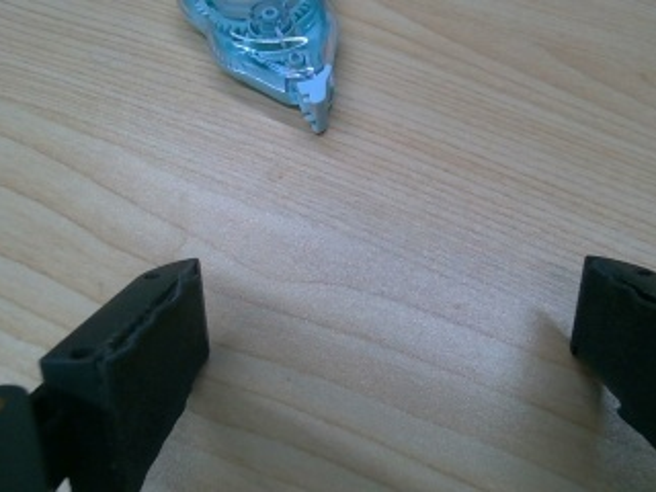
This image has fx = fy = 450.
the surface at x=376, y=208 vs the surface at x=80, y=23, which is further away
The surface at x=80, y=23 is further.

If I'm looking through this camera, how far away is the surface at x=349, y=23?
16.0 centimeters from the camera.

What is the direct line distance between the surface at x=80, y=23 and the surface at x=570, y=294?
Roughly 18.6 centimeters.

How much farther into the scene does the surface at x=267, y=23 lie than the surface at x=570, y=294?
Something like 3.1 centimeters.

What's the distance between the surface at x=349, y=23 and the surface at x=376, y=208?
They're about 8.0 centimeters apart.

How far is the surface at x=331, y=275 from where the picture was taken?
11.4 centimeters.

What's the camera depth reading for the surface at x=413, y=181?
Roughly 12.7 centimeters.

